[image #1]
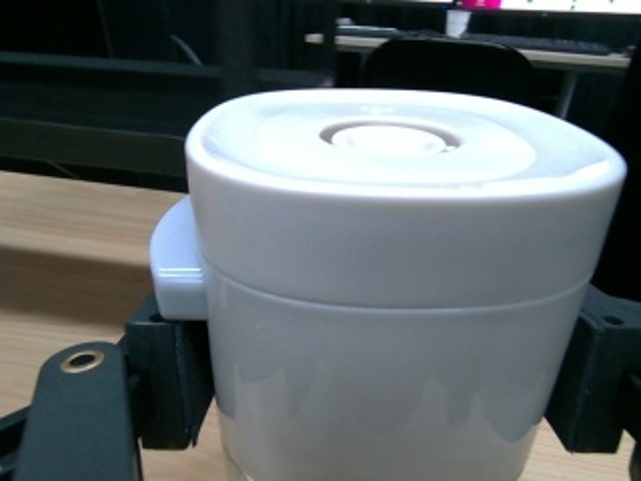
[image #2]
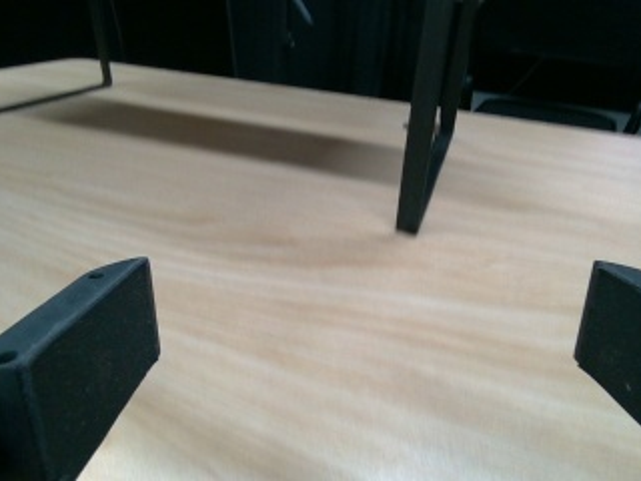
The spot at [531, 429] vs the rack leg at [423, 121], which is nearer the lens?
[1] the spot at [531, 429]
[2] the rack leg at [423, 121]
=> 1
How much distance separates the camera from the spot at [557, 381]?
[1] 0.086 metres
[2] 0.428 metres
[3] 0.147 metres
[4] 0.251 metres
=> 3
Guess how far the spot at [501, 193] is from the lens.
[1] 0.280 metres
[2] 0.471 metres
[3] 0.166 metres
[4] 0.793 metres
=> 1
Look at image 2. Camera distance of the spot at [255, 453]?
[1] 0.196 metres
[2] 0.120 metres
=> 2
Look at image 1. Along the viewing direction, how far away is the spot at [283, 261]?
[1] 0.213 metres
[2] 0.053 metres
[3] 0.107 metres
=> 2
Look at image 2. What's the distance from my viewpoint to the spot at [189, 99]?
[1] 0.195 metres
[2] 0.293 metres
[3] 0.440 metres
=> 3
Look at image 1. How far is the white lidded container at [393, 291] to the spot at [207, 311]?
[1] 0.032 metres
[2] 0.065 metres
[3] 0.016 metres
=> 1
